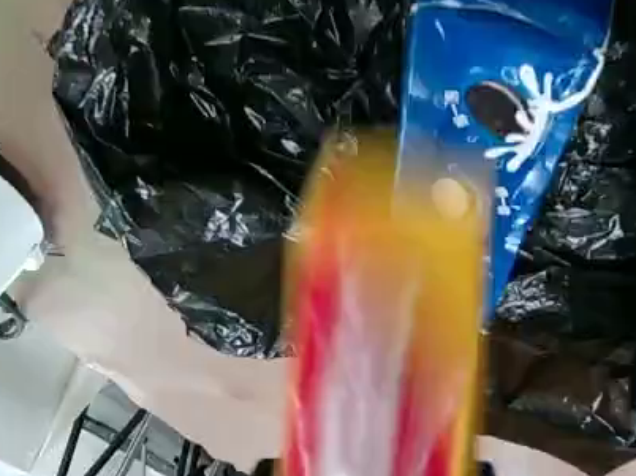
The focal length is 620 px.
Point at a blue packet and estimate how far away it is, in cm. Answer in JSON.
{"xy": [510, 24], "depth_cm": 16.5}
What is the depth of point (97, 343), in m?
0.70
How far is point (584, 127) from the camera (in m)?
0.24
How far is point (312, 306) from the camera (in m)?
0.12
